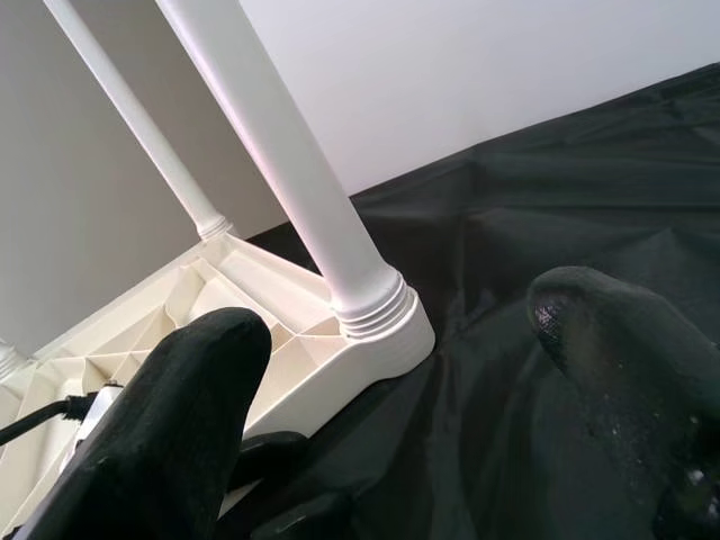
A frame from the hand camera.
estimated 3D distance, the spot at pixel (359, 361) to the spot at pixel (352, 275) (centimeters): 5.6
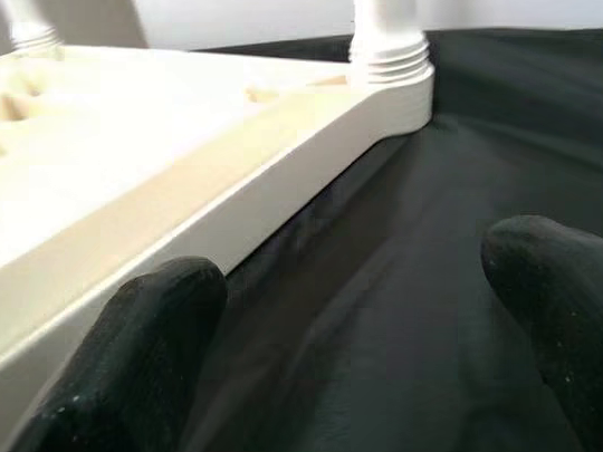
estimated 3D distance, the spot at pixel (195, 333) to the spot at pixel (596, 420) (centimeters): 6.6
